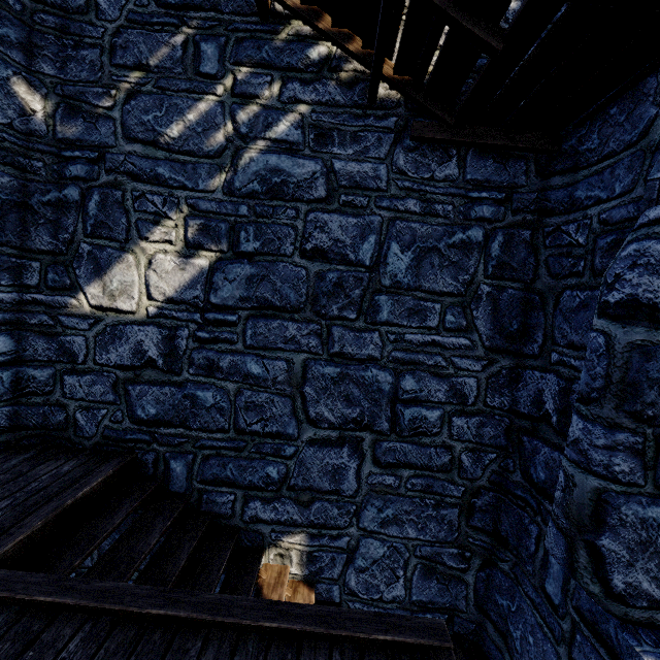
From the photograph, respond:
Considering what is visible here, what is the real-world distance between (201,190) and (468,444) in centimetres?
435

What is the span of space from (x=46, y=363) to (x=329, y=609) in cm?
410

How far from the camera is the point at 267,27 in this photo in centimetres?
368

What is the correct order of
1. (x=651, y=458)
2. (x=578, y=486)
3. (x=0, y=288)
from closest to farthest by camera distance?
(x=651, y=458), (x=578, y=486), (x=0, y=288)

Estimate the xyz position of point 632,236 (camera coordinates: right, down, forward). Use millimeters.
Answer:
(2191, -676, 2389)

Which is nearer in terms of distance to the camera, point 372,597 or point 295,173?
point 295,173

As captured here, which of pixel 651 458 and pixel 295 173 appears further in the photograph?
pixel 295 173

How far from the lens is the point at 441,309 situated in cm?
386

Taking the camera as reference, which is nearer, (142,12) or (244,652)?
(244,652)

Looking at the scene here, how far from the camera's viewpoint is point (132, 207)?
3836 millimetres

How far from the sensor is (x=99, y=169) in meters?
3.81

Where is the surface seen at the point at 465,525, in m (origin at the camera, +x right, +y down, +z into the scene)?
(1.65, 2.38, 4.03)

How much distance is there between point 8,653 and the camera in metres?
1.80

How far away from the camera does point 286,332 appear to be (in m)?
3.90

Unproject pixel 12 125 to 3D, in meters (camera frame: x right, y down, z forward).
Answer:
(-3.43, -2.21, 3.57)

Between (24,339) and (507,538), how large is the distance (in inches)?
237

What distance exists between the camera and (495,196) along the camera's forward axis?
12.3 feet

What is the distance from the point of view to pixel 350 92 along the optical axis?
3709 mm

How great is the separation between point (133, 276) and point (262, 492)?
3012mm

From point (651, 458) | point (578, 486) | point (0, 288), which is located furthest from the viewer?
point (0, 288)

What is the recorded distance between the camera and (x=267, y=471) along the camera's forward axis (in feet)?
13.2

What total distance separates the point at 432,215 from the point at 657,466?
9.61 feet

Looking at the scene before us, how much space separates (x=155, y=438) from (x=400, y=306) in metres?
3.36
